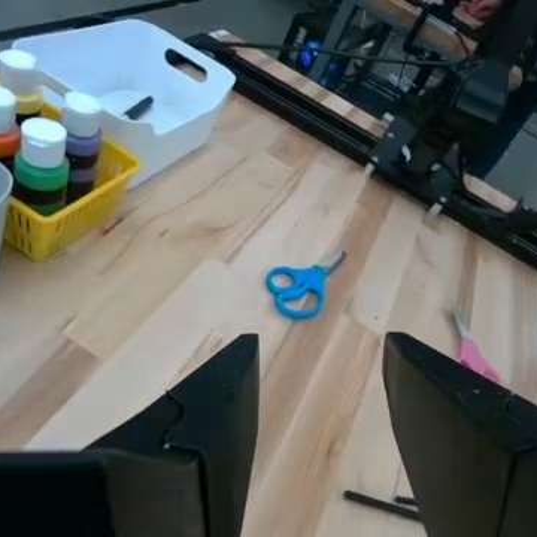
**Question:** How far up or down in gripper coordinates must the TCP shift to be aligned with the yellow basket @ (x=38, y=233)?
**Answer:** Move 32 millimetres down.

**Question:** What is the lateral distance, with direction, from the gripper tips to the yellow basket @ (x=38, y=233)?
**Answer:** 182 millimetres left.

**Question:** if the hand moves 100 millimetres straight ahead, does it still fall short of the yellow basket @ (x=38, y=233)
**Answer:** yes

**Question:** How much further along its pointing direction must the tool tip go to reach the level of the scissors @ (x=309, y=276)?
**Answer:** It's 338 millimetres.

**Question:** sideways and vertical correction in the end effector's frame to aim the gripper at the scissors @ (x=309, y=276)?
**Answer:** Move 12 millimetres right and 106 millimetres down.

